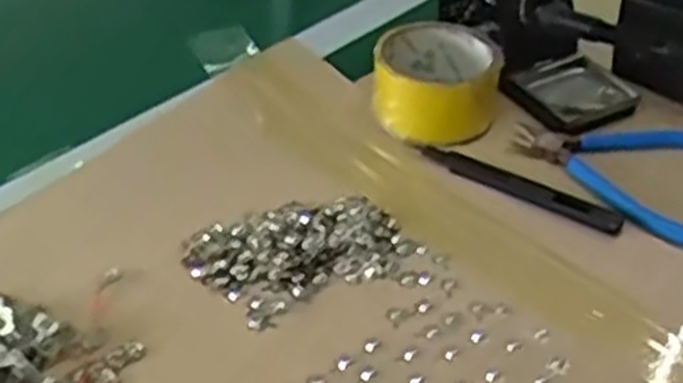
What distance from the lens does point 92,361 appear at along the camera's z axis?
1.502 ft

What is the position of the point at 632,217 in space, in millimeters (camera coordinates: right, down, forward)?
(179, 16, 530)

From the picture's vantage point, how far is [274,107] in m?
0.617

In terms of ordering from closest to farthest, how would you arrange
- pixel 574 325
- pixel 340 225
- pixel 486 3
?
pixel 574 325
pixel 340 225
pixel 486 3

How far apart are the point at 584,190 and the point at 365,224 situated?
0.472 feet

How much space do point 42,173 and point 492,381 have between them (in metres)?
0.328

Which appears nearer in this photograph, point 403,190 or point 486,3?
point 403,190

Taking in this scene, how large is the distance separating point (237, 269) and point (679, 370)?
0.807 feet

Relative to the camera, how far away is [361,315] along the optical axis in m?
0.475

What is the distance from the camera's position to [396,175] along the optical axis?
0.568 m

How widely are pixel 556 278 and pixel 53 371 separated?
0.907 feet

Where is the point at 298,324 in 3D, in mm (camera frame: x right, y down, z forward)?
(-23, 71, 474)

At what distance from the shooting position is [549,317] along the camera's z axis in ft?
1.580

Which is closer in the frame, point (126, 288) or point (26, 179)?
point (126, 288)

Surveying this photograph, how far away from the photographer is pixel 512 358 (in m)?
0.448

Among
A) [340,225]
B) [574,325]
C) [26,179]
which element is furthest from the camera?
[26,179]

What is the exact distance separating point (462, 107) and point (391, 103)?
0.165ft

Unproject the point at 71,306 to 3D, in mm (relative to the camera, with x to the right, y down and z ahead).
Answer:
(-145, 62, 487)

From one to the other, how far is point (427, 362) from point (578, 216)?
0.483 feet

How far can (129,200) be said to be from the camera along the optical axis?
1.788 ft

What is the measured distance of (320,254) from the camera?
0.510 meters

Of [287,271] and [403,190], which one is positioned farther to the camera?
[403,190]

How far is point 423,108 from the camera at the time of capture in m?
0.578
